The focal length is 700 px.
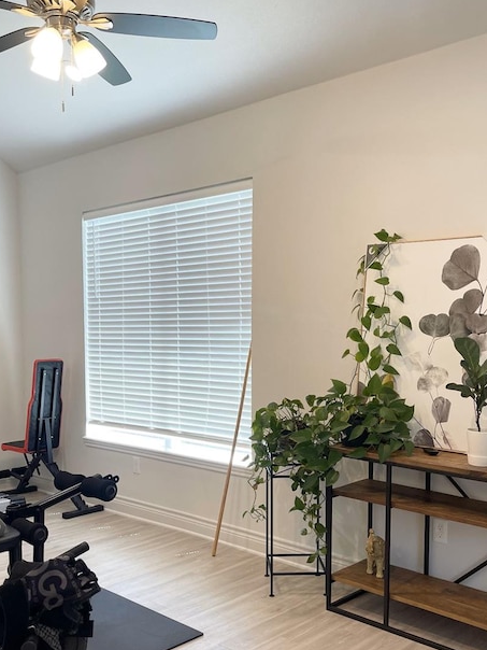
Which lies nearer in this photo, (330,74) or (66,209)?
(330,74)

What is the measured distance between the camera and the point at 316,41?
3478mm

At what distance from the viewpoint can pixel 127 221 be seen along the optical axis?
5.03 m

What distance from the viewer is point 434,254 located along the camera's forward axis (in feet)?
10.6

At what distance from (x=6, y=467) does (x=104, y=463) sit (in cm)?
109

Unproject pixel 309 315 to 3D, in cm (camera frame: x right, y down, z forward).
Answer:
(35, -5, 381)

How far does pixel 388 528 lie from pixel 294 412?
32.4 inches

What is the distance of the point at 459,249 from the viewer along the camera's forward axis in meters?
3.14

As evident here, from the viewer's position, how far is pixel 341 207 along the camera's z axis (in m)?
3.68

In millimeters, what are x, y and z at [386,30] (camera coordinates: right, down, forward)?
(646, -1325, 3274)

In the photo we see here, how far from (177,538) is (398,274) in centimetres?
218

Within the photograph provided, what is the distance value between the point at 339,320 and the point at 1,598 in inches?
112

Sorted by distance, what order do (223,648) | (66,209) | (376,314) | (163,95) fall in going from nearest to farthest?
(223,648) < (376,314) < (163,95) < (66,209)

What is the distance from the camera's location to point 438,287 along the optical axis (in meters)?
3.19

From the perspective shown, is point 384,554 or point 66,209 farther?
point 66,209

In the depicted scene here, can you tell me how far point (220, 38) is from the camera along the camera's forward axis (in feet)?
12.0

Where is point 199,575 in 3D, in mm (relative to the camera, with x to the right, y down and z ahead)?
(-236, 1337, 3670)

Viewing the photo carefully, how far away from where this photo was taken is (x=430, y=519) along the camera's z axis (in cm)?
324

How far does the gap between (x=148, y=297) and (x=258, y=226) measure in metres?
1.16

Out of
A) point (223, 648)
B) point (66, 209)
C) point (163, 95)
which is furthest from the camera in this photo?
point (66, 209)

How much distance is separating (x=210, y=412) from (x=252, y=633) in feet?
5.62

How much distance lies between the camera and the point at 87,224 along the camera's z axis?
5345mm
